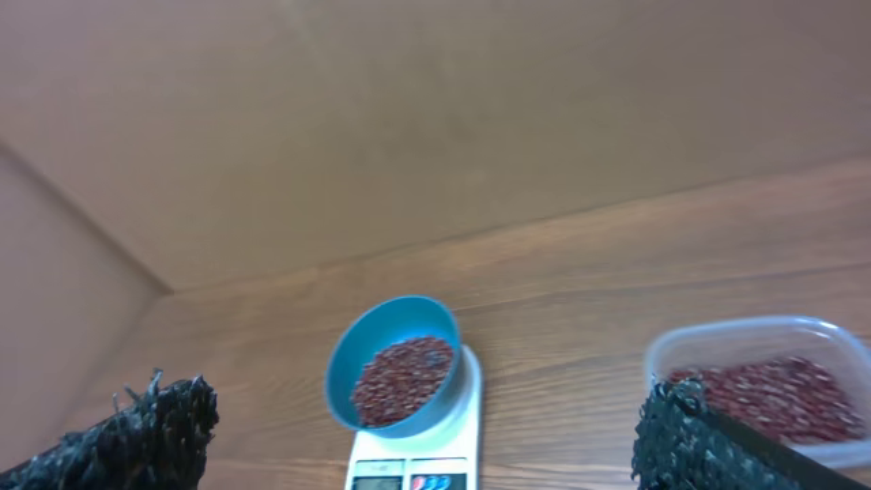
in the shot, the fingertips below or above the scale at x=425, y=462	above
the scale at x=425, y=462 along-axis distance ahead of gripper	26.4 cm
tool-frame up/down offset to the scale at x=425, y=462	down by 34.4 cm
